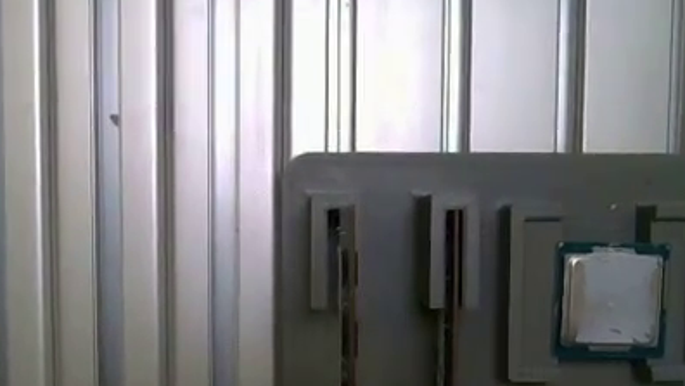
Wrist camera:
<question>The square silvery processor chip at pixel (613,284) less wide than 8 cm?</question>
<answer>yes</answer>
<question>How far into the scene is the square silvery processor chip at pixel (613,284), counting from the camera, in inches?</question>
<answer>8.5 in</answer>
